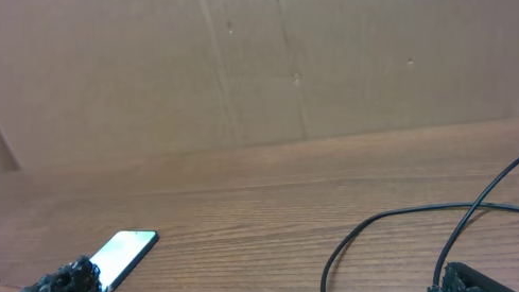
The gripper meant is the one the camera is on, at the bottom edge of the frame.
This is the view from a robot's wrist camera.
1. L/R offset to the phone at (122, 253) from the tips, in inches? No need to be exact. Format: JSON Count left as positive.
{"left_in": 8}
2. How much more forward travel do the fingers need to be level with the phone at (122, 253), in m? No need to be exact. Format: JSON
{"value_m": 0.28}
